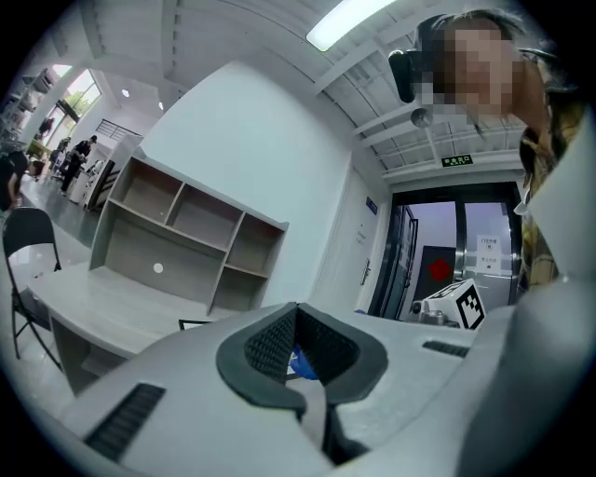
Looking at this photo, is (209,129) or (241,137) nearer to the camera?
(209,129)

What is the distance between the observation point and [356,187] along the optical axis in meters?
1.46

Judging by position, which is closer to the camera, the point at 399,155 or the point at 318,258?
the point at 318,258

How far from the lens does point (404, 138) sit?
1.31 meters

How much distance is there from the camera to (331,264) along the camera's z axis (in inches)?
49.79

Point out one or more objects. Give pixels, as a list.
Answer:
- desk [103,303]

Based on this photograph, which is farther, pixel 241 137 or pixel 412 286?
pixel 412 286

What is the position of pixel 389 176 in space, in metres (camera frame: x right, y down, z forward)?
(1.368, -0.922, 1.774)

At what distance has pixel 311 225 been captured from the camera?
1084 millimetres

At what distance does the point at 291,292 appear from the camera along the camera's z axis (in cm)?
100.9

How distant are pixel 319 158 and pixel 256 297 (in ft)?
3.85

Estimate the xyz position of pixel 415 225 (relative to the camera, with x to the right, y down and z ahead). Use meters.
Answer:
(2.233, -0.238, 2.197)

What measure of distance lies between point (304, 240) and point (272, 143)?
745 mm

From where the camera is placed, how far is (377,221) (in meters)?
1.80

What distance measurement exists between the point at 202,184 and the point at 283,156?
57.8 centimetres

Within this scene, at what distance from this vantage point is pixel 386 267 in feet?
5.94

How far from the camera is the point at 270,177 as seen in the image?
2.877ft

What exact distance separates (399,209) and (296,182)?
199.3 cm
